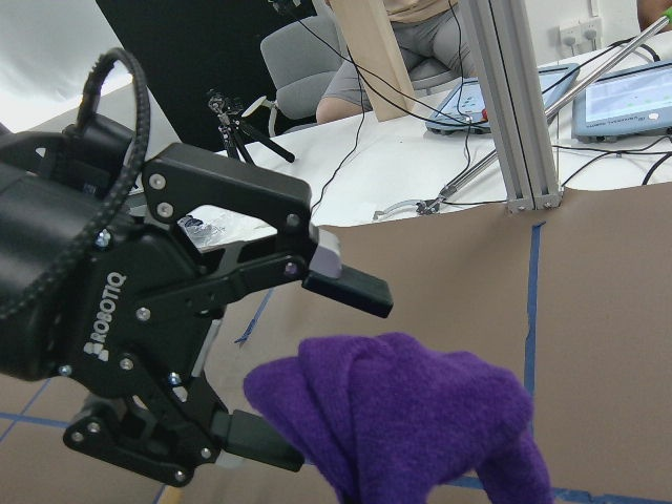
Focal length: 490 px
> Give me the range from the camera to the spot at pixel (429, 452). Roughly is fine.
~144 mm.
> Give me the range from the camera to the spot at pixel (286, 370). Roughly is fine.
~173 mm.
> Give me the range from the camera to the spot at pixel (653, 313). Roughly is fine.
~481 mm.
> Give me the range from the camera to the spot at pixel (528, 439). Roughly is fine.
~168 mm.
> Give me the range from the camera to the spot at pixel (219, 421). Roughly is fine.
~238 mm.
